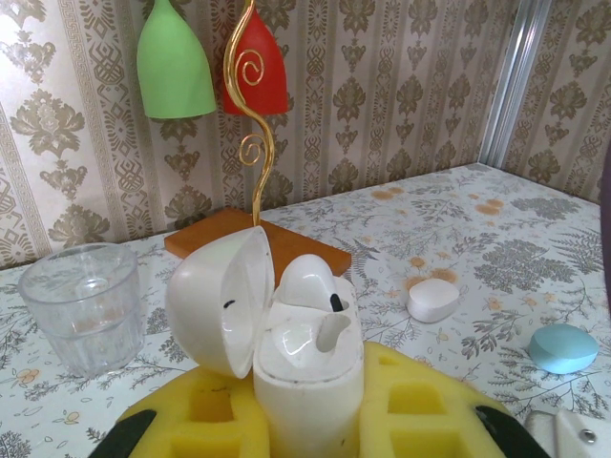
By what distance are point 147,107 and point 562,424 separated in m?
0.450

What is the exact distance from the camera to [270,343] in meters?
0.068

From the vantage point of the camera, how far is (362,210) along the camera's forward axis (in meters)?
0.617

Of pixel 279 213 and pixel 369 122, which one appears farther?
pixel 369 122

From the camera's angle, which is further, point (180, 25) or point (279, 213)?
point (279, 213)

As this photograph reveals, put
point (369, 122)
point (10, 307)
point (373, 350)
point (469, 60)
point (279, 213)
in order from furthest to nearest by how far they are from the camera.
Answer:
point (469, 60) > point (369, 122) > point (279, 213) > point (10, 307) > point (373, 350)

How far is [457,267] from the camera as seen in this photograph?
18.92 inches

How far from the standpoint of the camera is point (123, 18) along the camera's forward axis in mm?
410

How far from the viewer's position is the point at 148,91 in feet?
1.333

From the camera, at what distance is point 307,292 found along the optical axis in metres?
0.082

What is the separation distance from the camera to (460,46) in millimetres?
700

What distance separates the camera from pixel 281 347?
2.63 inches

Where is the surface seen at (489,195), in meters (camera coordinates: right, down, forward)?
(0.341, -0.065, 0.699)

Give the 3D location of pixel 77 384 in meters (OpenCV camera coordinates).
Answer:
(-0.192, 0.128, 0.306)

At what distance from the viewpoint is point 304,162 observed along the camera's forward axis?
0.623 m

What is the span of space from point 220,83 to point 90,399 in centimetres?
38.0

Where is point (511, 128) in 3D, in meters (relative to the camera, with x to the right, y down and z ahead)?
(0.458, -0.229, 0.835)

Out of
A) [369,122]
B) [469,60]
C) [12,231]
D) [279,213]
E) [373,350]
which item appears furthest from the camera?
[469,60]

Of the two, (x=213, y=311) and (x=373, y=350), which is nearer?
(x=213, y=311)

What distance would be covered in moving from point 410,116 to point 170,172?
1.490ft

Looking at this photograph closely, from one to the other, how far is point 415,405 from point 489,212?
634 mm

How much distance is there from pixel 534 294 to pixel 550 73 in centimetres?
54.7
